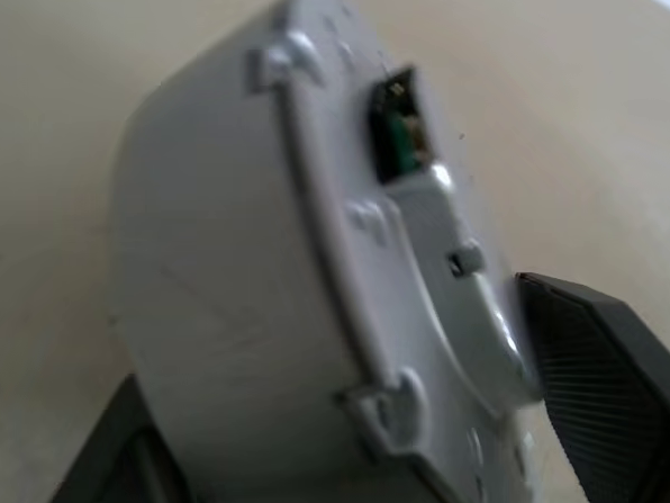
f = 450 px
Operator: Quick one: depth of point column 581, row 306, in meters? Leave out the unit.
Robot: 0.074
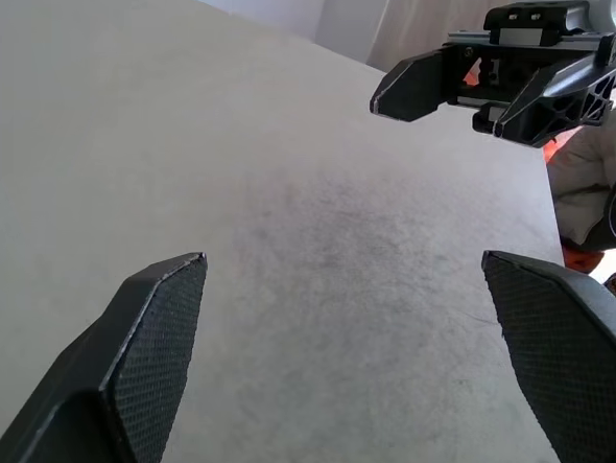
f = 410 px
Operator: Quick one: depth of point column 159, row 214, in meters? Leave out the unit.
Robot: 0.237
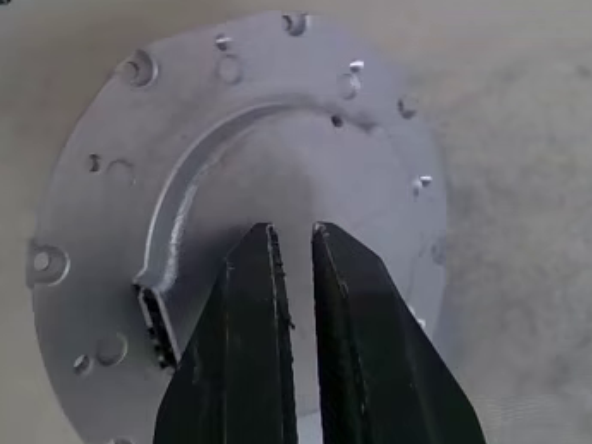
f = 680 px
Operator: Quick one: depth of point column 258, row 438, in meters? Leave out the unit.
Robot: 0.065
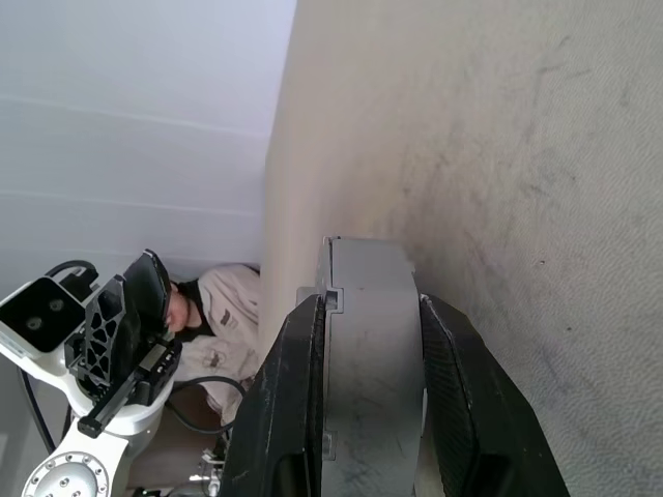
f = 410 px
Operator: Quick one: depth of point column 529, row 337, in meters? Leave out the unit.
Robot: 0.104
